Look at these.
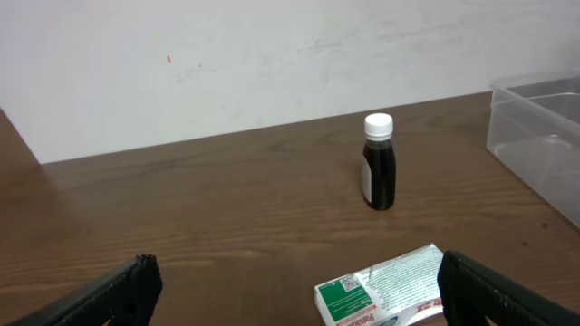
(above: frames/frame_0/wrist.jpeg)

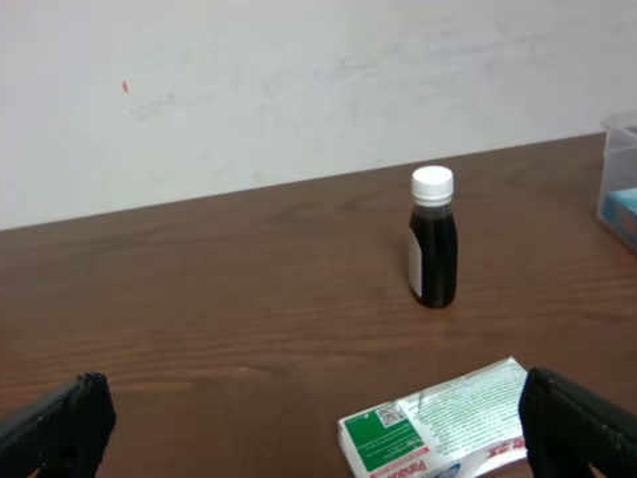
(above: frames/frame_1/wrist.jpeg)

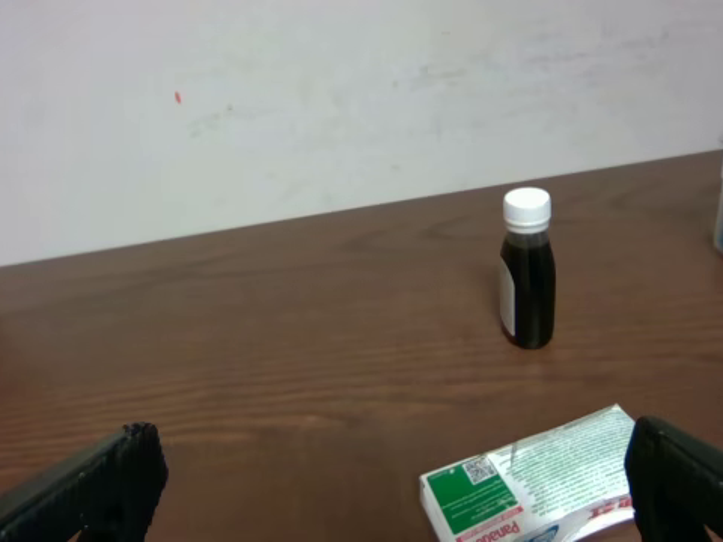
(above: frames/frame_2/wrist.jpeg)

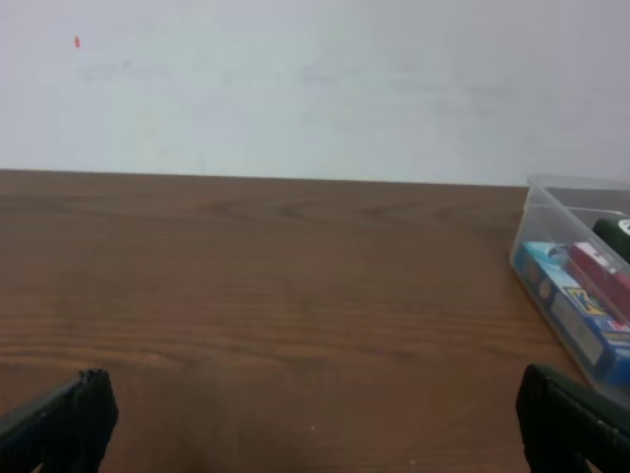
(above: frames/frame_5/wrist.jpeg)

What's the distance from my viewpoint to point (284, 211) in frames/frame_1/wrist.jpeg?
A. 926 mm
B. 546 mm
B
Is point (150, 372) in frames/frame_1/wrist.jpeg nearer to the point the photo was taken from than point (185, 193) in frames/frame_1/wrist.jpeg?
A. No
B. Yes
B
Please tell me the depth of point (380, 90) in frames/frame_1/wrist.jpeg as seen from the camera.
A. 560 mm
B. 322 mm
A
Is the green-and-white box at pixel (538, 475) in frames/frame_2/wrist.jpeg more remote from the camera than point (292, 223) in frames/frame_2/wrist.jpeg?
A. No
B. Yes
A
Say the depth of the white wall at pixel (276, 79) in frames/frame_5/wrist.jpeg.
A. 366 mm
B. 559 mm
B
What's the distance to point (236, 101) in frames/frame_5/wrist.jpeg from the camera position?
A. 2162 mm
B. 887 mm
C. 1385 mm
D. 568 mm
D
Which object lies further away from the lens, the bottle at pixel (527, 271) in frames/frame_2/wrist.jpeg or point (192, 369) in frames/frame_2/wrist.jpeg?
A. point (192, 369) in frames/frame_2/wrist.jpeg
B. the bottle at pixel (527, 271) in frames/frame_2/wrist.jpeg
A
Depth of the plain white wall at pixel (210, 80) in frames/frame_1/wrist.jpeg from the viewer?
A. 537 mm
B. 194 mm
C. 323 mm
A
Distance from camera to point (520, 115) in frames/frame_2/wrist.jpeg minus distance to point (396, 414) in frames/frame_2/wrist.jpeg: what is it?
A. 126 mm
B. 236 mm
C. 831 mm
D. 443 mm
B
